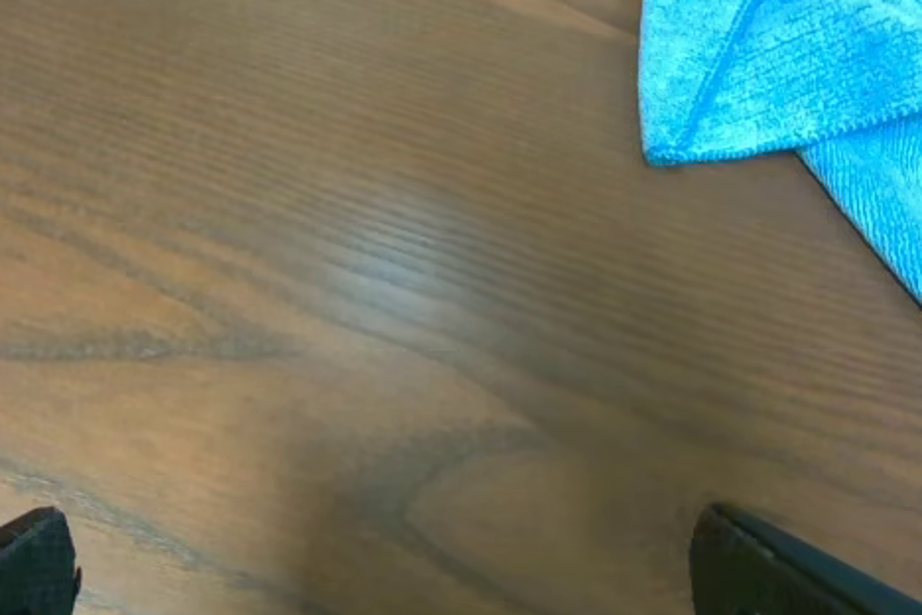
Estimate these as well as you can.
You're looking through the wrist camera. How would you move to aim straight at the blue cloth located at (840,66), in centimeters?
right: 17.9 centimetres; up: 6.0 centimetres
How much more must the gripper move forward for its fingers to be level with the blue cloth, in centimeters?
19.3 centimetres
